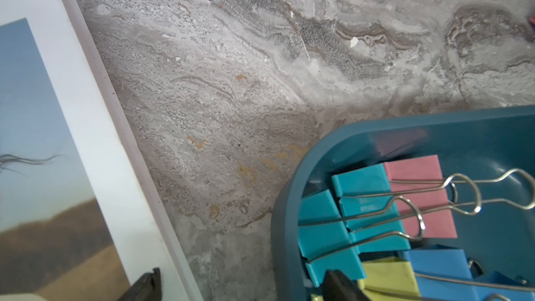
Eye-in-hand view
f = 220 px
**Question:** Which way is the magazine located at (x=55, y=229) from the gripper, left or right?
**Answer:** The magazine located at (x=55, y=229)? left.

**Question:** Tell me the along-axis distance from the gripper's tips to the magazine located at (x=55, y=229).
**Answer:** Looks like 7 millimetres.

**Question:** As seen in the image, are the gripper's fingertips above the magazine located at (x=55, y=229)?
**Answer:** No.

